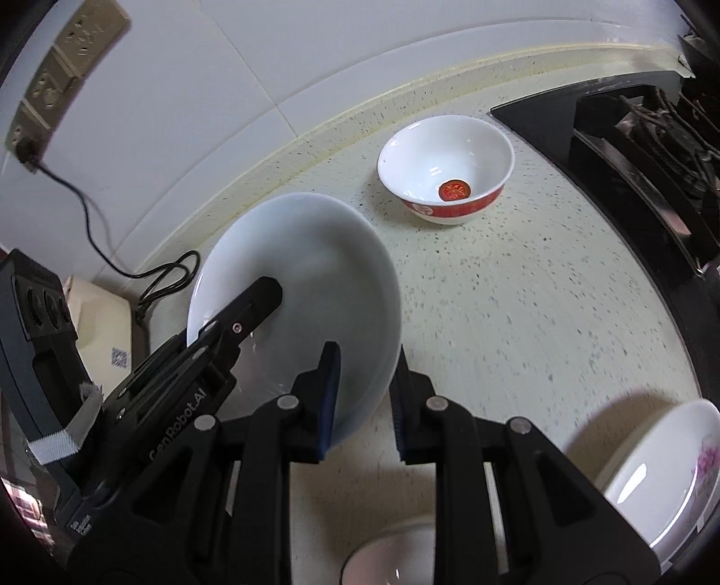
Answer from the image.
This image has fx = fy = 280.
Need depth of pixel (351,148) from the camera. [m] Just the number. 0.324
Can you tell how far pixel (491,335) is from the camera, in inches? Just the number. 6.9
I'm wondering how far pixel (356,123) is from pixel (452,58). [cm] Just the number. 16.8
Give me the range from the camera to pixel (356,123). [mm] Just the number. 310
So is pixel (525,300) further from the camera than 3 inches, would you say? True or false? true
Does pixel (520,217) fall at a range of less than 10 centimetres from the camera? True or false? false
